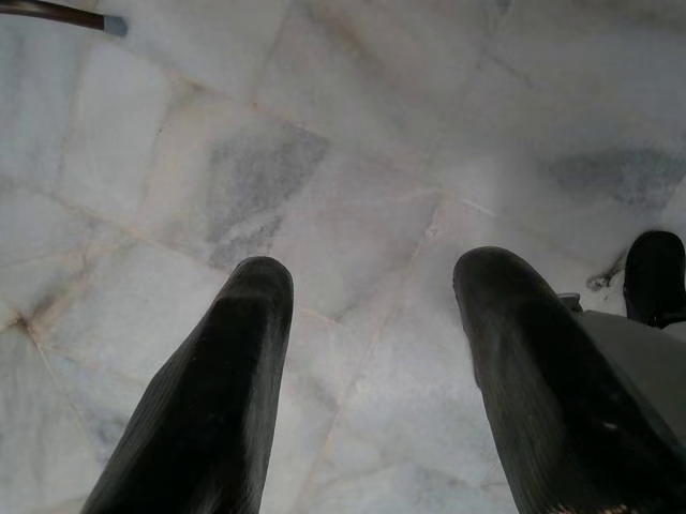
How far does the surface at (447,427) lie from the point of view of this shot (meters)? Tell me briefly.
The surface at (447,427) sits 0.655 m from the camera.

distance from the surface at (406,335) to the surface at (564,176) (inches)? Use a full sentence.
In the real scene, the surface at (406,335) and the surface at (564,176) are separated by 12.4 in, point to point.

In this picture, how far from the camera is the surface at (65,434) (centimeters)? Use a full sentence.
From the viewpoint of this photo, the surface at (65,434) is 74.3 cm away.

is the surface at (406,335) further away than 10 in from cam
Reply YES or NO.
YES.

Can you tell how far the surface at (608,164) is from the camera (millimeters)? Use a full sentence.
The camera sees the surface at (608,164) at a depth of 596 mm.

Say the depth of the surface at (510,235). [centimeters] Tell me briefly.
The surface at (510,235) is at a depth of 61.7 cm.

